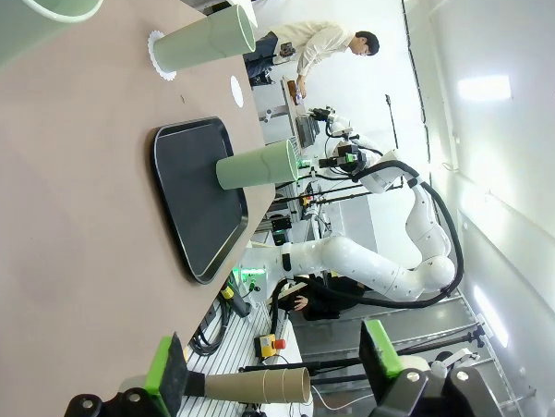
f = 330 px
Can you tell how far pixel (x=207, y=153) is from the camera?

654 mm

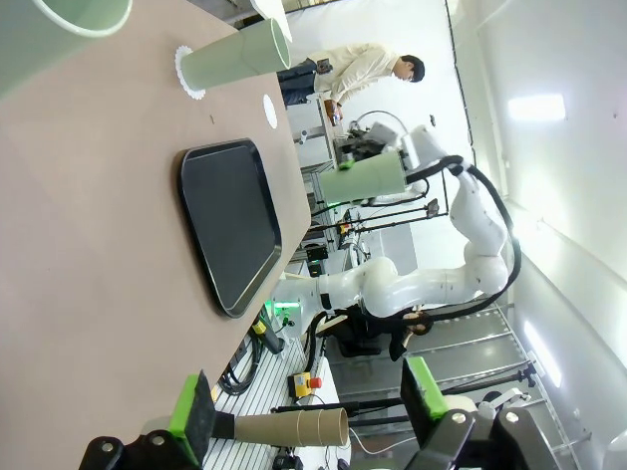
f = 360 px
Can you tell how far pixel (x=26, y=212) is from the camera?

222 mm

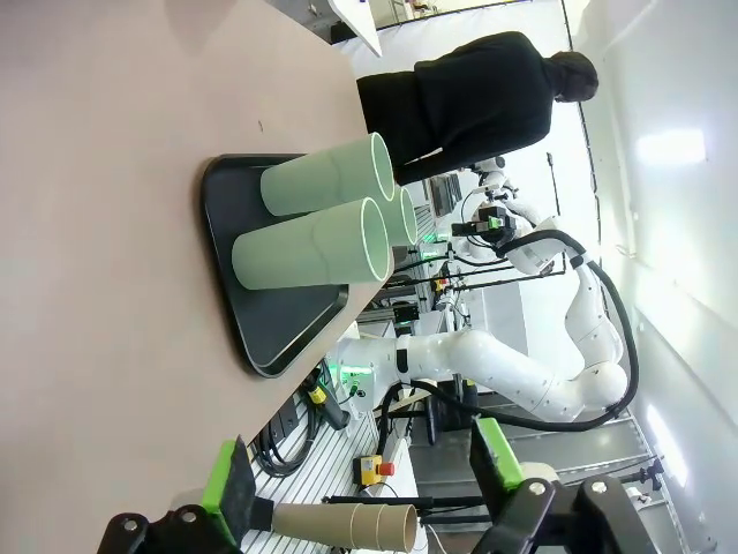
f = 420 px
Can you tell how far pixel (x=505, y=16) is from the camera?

2726 mm

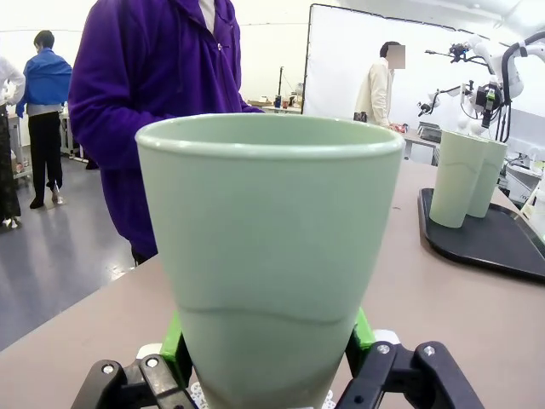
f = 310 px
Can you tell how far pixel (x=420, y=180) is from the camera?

761 mm

